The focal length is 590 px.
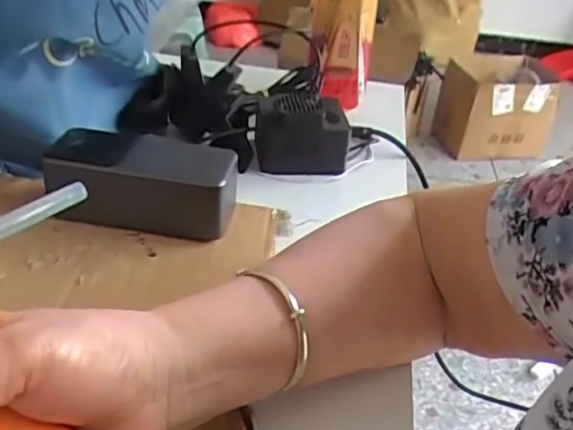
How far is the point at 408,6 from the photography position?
2.411 meters

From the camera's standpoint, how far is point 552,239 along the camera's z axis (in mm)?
247

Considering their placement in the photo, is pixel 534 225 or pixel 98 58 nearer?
pixel 534 225

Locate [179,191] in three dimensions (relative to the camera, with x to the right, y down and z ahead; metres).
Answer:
(-0.072, -0.016, 0.394)

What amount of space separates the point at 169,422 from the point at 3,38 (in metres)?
0.332

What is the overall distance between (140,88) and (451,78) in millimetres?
2172

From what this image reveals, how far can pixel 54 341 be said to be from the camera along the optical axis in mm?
198

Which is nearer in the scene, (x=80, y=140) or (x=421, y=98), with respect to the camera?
(x=80, y=140)

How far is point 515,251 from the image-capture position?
0.882ft

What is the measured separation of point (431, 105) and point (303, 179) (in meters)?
1.921

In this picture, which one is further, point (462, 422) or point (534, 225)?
point (462, 422)

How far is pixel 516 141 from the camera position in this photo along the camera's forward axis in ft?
7.420

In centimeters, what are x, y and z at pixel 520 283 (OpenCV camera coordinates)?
(10.7, 3.1, 26.7)

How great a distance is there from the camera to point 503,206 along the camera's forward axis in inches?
11.20

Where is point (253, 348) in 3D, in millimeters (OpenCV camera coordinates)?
(-15, 60, 263)

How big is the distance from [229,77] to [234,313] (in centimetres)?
32.1

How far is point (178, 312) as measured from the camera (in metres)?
0.250

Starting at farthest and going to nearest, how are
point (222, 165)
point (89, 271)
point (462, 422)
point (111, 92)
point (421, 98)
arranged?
point (421, 98), point (462, 422), point (111, 92), point (222, 165), point (89, 271)

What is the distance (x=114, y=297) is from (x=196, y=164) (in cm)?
11.7

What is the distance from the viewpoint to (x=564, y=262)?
0.241 meters

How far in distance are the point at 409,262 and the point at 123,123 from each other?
1.089ft

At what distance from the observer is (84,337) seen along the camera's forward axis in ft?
0.680

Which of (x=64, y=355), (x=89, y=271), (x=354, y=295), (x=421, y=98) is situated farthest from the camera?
(x=421, y=98)
